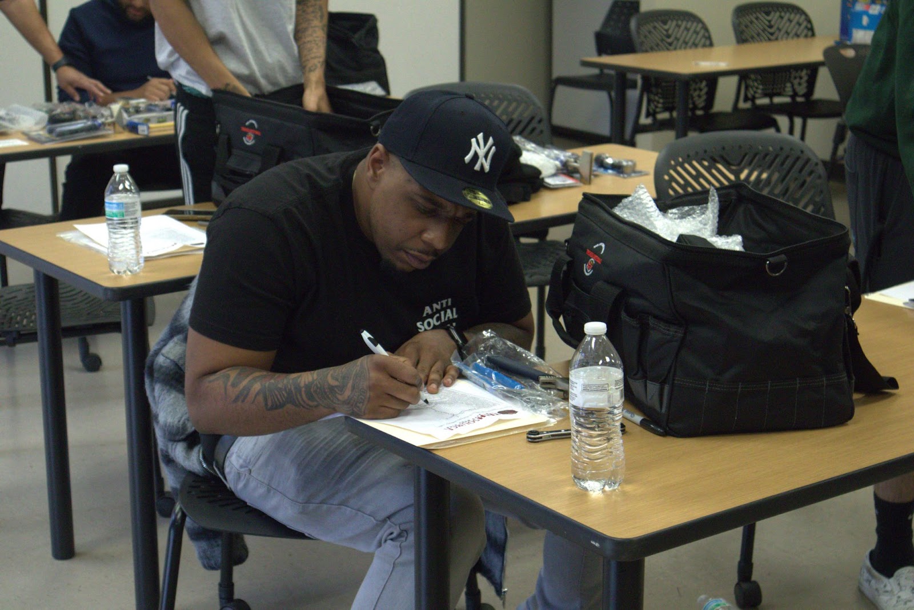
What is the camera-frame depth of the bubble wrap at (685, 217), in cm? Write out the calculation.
Opposite edges: (622, 217), (740, 235)
Real size parallel to the image plane: about 19.7 cm
Size in pixels = sqrt((740 - 622)^2 + (235 - 217)^2) = 119 px
Focal length: about 1080 px
Distance = focal length * real size / size in pixels = 1080 * 19.7 / 119 = 178.8 cm
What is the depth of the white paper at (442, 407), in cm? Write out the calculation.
Opposite edges: (366, 423), (531, 413)
Real size parallel to the image plane: about 23.2 cm
Size in pixels = sqrt((531 - 366)^2 + (423 - 413)^2) = 165 px
Distance = focal length * real size / size in pixels = 1080 * 23.2 / 165 = 151.9 cm
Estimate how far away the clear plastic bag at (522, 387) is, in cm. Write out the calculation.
Opposite edges: (464, 346), (567, 407)
Real size parallel to the image plane: about 18.3 cm
Size in pixels = sqrt((567 - 464)^2 + (407 - 346)^2) = 120 px
Distance = focal length * real size / size in pixels = 1080 * 18.3 / 120 = 164.7 cm
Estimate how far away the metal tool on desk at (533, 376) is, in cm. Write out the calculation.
Opposite edges: (487, 356), (568, 389)
Real size parallel to the image plane: about 13.3 cm
Size in pixels = sqrt((568 - 487)^2 + (389 - 356)^2) = 87 px
Distance = focal length * real size / size in pixels = 1080 * 13.3 / 87 = 165.1 cm
